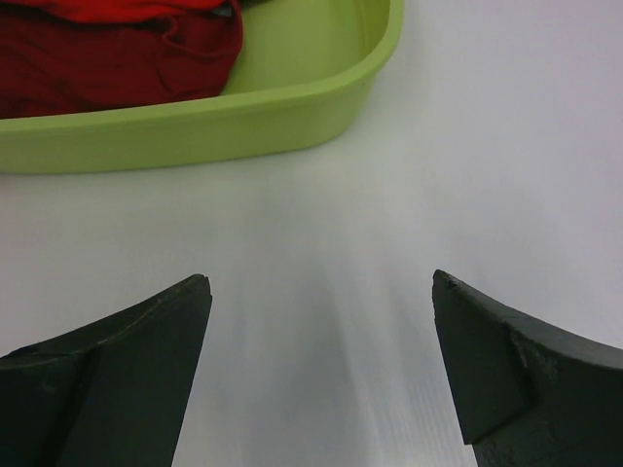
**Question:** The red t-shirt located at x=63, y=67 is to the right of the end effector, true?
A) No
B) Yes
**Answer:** A

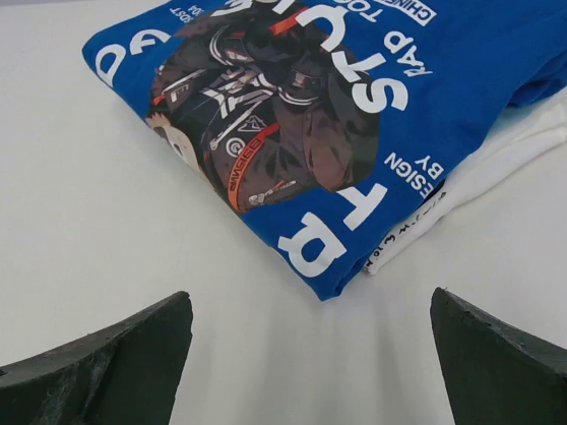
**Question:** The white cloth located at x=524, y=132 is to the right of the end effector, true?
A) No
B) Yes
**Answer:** B

